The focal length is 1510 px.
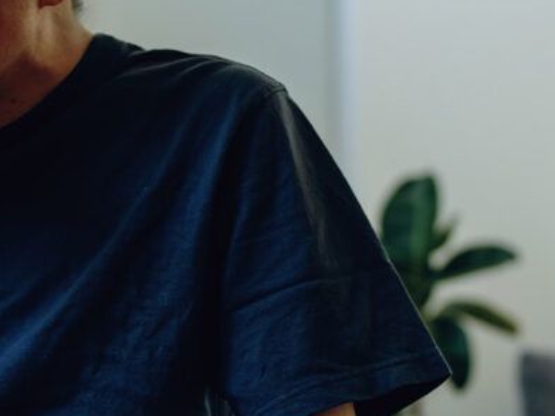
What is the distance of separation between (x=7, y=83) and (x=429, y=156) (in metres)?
3.46

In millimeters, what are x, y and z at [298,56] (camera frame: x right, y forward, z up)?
(75, 5580, 555)

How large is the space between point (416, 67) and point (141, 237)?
3.52 m

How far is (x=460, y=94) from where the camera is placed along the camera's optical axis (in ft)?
15.6

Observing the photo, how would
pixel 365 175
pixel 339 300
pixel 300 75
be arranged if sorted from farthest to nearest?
pixel 300 75
pixel 365 175
pixel 339 300

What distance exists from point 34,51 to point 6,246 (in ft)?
0.60

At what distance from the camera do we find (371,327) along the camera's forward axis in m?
1.22

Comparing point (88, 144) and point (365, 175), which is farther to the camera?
point (365, 175)

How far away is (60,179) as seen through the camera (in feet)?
4.35

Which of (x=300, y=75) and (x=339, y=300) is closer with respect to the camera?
(x=339, y=300)

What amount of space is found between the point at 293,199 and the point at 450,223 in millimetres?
2953

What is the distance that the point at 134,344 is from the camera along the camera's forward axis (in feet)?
4.15

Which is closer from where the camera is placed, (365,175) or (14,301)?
(14,301)

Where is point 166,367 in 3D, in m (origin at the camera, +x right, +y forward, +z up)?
(-0.09, 1.26, -0.13)

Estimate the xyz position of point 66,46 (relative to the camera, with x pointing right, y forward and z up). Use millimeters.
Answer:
(-198, 1413, 152)

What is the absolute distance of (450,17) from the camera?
15.6ft

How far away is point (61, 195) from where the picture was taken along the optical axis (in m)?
1.32

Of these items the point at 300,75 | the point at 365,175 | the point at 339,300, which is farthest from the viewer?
the point at 300,75

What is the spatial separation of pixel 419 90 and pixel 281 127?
347 cm

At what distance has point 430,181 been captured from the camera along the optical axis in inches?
162

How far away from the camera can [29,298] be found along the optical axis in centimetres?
129

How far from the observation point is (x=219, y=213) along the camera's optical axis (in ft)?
4.22

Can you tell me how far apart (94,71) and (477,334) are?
11.2ft
